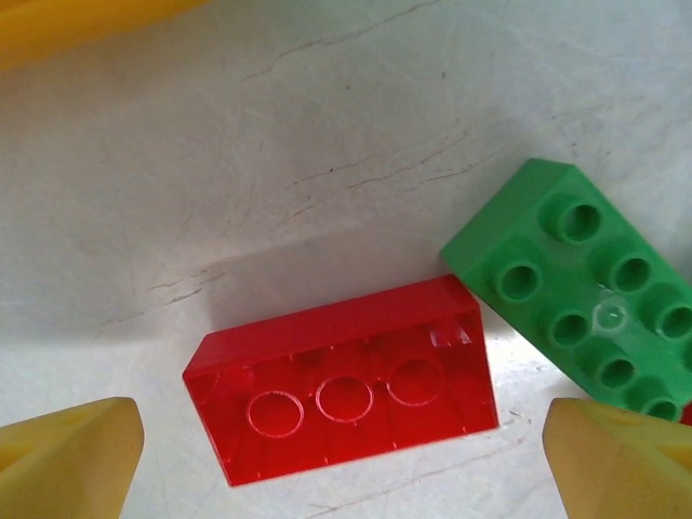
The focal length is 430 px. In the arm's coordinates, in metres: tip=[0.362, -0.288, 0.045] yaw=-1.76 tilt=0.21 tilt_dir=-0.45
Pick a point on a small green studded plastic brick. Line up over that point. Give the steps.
Small green studded plastic brick: at (548, 253)
Spot straight below the gripper: (342, 415)
Offset right in the picture ≈ 0.042 m
Offset up in the picture ≈ 0.037 m
Picture right, in the arm's axes = (cos(yaw), sin(yaw)) = (cos(-1.76), sin(-1.76)) = (-0.188, -0.982)
Picture up, in the arm's axes = (-sin(yaw), cos(yaw)) = (0.982, -0.188)
Move = offset right × picture right + offset up × picture up = 0.042 × (-0.188, -0.982) + 0.037 × (0.982, -0.188) = (0.028, -0.048) m
New position = tip + move = (0.362, -0.288) + (0.028, -0.048) = (0.390, -0.336) m
Distance to move = √(0.028² + (-0.048)²) = 0.056 m
Lined up before the move (within 0.02 m)? 0.056 ≥ 0.02, so no
